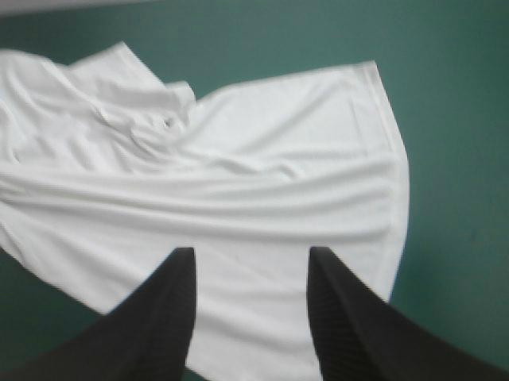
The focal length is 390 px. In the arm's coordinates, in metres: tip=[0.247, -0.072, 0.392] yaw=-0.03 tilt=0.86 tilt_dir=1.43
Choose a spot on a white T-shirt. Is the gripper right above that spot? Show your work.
White T-shirt: at (124, 171)
Going straight down, the gripper lands at: (217, 349)
Error right in the image ≈ -0.115 m
Error up in the image ≈ 0.198 m
Image right, in the arm's axes = (cos(yaw), sin(yaw)) = (cos(-0.03), sin(-0.03)) = (1.000, -0.030)
Image up, in the arm's axes = (-sin(yaw), cos(yaw)) = (0.030, 1.000)
Move = error right × image right + error up × image up = -0.115 × (1.000, -0.030) + 0.198 × (0.030, 1.000) = (-0.109, 0.201) m
Target = tip + move = (0.247, -0.072) + (-0.109, 0.201) = (0.138, 0.129) m
Distance to move = √((-0.109)² + 0.201²) = 0.229 m
Lined up (within 0.02 m)? 0.229 ≥ 0.02, so no
